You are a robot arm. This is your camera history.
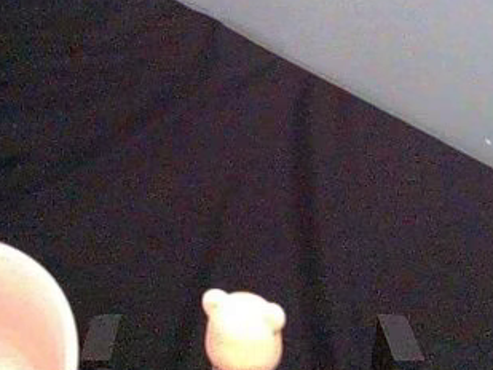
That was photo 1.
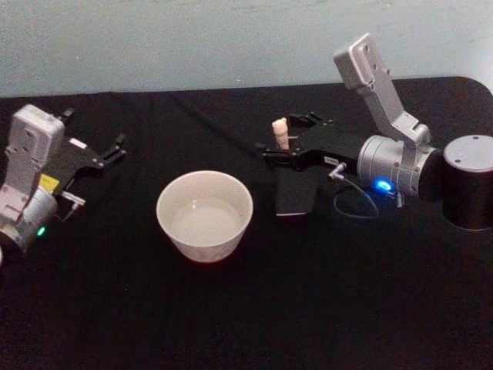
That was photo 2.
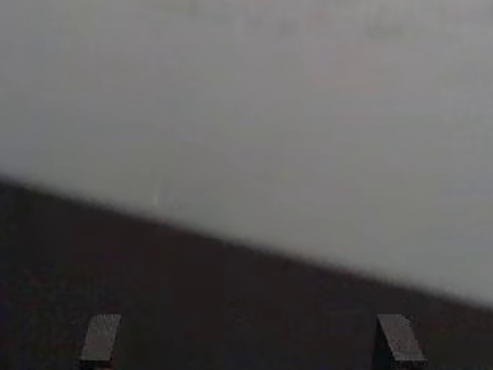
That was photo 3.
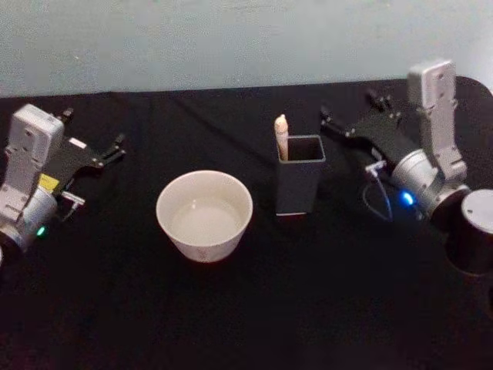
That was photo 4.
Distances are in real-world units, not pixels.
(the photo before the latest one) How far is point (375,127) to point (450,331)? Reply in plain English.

Close to 13.1 centimetres.

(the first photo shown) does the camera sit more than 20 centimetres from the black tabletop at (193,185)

Yes.

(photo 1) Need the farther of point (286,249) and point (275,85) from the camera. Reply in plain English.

My answer is point (275,85).

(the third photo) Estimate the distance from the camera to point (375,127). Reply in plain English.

Around 38.9 centimetres.

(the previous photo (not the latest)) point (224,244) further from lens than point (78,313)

Yes.

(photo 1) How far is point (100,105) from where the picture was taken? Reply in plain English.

The depth is 45.4 centimetres.

